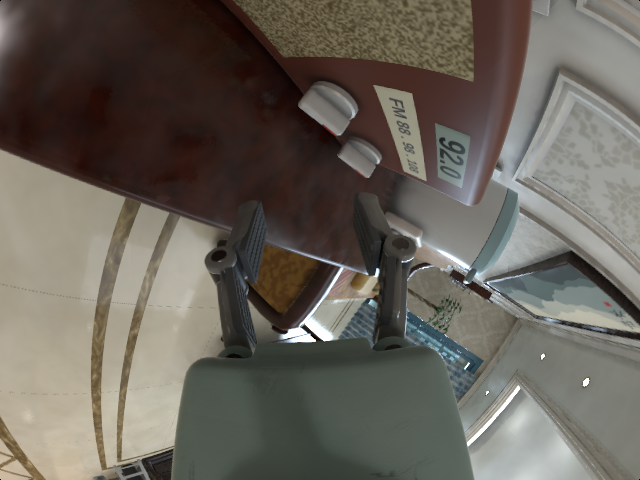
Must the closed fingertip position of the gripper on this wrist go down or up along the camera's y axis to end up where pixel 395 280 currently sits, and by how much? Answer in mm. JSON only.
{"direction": "down", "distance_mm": 24}

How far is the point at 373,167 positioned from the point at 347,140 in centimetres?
3.5

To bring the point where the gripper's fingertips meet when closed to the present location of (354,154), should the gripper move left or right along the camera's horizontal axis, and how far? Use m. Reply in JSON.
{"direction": "right", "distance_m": 0.037}

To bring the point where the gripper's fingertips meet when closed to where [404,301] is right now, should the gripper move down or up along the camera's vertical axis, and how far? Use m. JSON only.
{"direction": "down", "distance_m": 0.032}

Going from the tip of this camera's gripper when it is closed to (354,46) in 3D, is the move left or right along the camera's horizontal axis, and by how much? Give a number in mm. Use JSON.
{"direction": "right", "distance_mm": 23}

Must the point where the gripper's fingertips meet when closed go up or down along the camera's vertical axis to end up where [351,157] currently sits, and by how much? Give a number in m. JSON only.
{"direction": "up", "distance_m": 0.065}

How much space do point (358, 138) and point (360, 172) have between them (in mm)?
33

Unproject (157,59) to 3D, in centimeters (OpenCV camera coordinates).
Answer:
(-9.2, -10.3, 8.7)

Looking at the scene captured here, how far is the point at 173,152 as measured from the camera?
0.129 metres

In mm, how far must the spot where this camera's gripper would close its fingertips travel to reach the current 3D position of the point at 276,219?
112

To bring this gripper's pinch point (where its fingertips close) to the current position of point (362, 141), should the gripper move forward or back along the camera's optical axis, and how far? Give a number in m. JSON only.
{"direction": "forward", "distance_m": 0.058}

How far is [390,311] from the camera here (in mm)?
77

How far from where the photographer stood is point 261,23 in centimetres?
9.8

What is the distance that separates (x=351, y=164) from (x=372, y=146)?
26 millimetres

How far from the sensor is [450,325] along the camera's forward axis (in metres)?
3.475

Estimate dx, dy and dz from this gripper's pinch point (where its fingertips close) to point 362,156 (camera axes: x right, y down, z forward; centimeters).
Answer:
(4.5, -6.8, 7.3)

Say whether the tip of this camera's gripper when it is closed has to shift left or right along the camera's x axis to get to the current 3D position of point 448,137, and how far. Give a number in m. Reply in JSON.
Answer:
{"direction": "right", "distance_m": 0.082}

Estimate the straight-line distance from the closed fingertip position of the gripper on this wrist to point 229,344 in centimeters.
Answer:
8.0

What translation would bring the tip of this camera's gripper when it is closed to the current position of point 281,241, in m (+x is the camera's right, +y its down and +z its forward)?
(-0.037, 0.010, 0.129)

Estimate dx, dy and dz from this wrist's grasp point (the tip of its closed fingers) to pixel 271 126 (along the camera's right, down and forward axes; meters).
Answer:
(-0.033, -0.083, 0.041)
